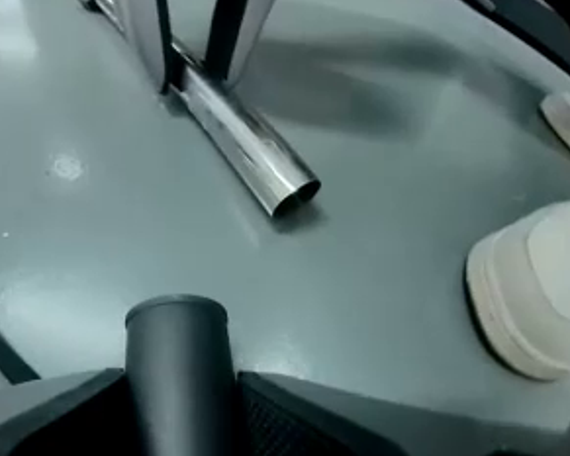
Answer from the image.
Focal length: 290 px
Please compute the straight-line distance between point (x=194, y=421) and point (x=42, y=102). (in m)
0.248 m

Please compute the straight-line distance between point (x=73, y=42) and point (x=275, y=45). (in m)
0.214 m

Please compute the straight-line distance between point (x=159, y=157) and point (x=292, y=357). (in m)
0.138 m

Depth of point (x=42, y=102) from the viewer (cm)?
17.0 cm

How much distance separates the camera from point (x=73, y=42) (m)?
0.224 m

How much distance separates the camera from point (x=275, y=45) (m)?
0.286 m

